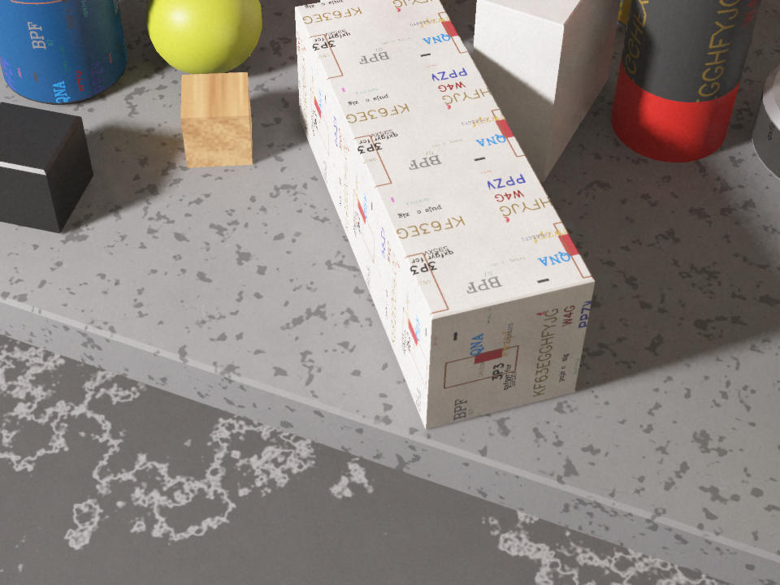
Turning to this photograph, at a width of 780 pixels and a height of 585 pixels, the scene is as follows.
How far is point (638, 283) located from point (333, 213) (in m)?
0.151

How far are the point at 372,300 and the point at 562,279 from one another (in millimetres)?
118

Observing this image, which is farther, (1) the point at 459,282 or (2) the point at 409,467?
(2) the point at 409,467

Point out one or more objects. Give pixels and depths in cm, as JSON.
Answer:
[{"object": "block", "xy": [216, 119], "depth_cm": 67.1}, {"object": "box", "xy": [440, 209], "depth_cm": 57.1}]

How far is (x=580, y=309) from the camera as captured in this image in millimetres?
558

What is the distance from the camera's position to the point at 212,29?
2.299 feet

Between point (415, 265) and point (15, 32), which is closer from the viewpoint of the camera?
point (415, 265)

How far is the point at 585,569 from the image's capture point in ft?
5.184

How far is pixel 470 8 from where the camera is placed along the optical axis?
783 millimetres

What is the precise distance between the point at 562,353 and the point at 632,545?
0.283ft

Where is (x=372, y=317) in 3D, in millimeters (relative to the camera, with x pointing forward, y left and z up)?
(629, 8, -11)

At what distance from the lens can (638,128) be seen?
2.277 feet

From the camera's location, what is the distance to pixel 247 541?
5.246 feet

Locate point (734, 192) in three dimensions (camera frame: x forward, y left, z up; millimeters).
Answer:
(686, -171, 50)

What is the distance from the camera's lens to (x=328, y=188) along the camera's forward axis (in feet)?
2.232

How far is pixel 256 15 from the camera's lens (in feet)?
2.354

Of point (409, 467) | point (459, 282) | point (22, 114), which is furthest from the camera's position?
point (22, 114)

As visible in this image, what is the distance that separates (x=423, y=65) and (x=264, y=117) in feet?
0.390
